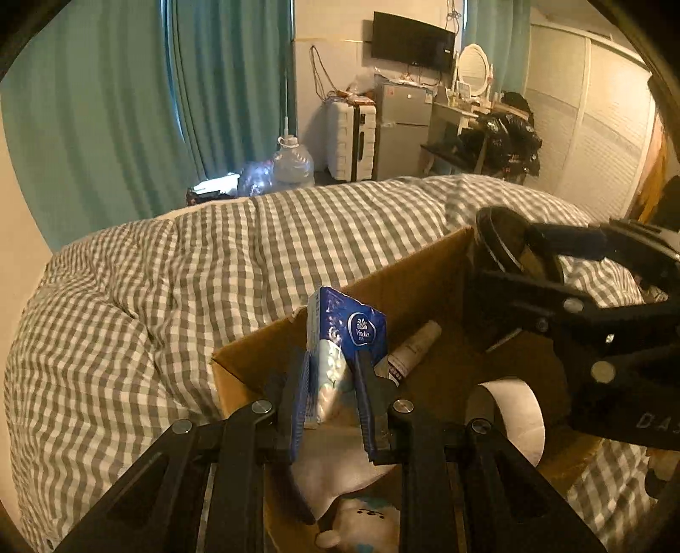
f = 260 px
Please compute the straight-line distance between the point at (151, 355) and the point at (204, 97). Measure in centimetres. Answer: 205.1 centimeters
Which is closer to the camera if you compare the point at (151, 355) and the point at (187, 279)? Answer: The point at (151, 355)
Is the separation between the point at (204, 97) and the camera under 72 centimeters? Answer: No
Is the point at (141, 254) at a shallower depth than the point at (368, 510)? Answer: No
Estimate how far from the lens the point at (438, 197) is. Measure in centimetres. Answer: 36.2 centimeters
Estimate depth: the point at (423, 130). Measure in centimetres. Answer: 159.5 centimeters
